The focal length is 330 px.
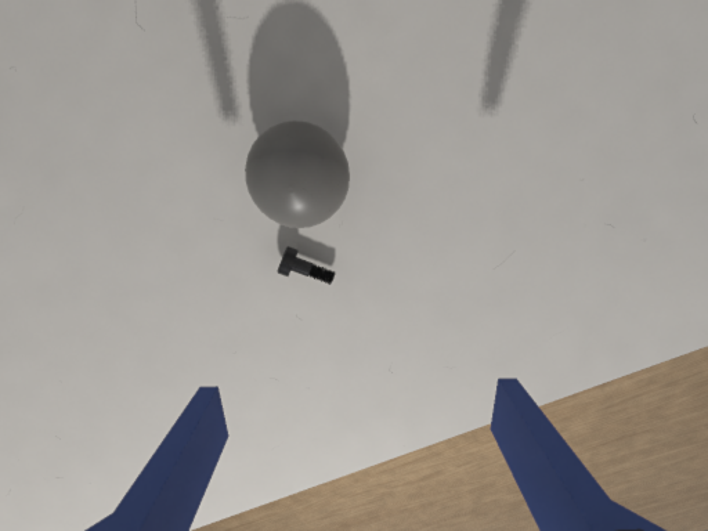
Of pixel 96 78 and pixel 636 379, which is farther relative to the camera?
pixel 636 379

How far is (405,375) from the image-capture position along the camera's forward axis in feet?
0.728

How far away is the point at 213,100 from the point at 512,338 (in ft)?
0.690

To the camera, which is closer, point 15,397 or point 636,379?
point 15,397

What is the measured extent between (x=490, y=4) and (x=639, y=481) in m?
1.962

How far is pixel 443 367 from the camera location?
219 mm

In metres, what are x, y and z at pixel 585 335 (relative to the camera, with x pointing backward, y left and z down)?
(-0.208, -0.147, 0.044)

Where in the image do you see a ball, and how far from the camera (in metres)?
(297,174), 0.117 metres

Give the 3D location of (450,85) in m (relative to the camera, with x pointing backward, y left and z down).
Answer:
(-0.141, -0.041, -0.078)

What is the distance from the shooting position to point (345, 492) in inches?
54.07

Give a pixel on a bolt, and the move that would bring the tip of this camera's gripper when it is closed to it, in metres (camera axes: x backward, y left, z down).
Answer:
(303,267), offset (-0.052, 0.028, -0.050)

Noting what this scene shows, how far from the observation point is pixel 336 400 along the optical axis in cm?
23.2

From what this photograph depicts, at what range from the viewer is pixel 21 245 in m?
0.173

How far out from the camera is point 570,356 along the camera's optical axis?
8.50 inches

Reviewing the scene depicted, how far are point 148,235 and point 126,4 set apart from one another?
98 mm

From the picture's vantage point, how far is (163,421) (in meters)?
0.240

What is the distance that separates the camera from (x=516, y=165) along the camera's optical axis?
6.20 inches
